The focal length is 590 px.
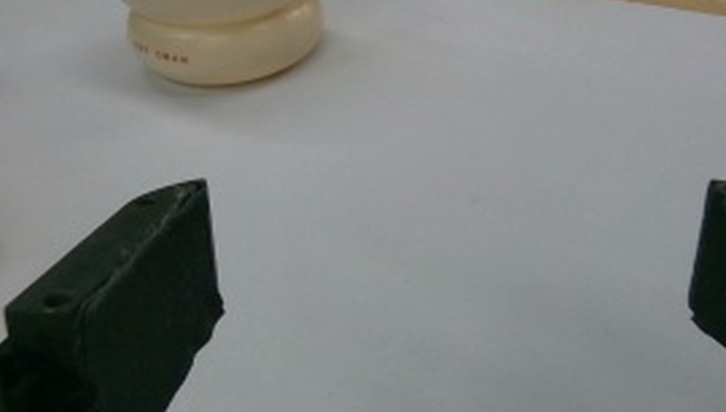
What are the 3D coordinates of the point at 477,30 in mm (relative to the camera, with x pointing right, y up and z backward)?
(67, 102, -333)

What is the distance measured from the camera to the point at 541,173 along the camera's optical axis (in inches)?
9.13

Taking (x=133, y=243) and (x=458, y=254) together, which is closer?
(x=133, y=243)

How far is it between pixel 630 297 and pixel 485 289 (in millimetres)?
46

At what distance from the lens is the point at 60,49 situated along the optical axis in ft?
1.12

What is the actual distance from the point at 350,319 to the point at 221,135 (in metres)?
0.12

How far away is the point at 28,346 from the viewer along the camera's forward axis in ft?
0.21

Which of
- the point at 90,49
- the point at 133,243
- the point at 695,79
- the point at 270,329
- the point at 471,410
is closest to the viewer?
the point at 133,243

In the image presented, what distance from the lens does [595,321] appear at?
177 millimetres

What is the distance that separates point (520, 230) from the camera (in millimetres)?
209

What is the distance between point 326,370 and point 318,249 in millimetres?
49

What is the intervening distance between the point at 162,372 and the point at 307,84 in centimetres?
23.1

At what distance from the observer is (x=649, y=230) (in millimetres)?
204

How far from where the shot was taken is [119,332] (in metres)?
0.07

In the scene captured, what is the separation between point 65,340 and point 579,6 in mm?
360

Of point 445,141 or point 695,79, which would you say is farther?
point 695,79

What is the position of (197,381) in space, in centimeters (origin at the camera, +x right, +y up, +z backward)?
(-4.7, -5.0, -17.3)

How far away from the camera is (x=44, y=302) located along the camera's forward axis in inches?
2.61

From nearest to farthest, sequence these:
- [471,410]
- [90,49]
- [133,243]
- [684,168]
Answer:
1. [133,243]
2. [471,410]
3. [684,168]
4. [90,49]

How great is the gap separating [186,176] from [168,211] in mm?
167

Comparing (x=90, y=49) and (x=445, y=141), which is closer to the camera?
(x=445, y=141)

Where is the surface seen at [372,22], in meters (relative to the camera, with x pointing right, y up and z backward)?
(0.006, 0.111, -0.348)

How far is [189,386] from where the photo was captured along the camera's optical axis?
0.563 ft
